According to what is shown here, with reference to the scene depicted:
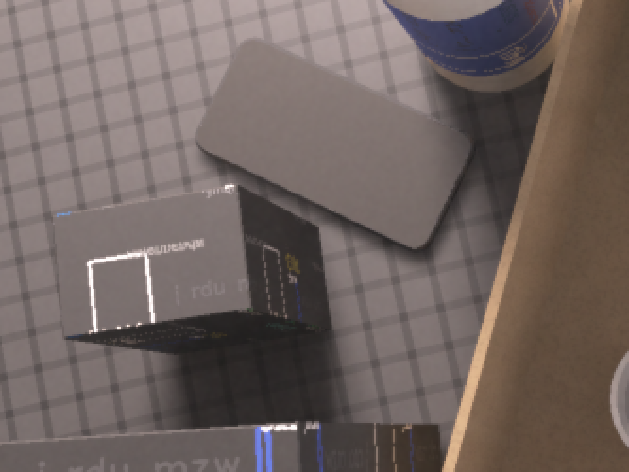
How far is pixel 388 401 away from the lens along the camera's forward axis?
0.855 m

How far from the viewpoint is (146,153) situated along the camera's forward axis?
35.68 inches

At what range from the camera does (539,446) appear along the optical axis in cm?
82.9

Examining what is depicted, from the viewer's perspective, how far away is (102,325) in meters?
0.733

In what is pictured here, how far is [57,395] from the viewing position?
0.901 meters

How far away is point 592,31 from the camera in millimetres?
740

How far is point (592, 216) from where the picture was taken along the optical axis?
2.745 ft

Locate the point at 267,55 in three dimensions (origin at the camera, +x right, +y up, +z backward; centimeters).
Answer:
(-2.7, 10.2, -88.7)

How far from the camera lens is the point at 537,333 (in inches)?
32.84

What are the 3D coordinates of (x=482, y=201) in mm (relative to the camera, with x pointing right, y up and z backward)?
(92, 19, -856)

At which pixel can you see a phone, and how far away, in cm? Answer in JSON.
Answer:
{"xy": [335, 144], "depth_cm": 87.1}
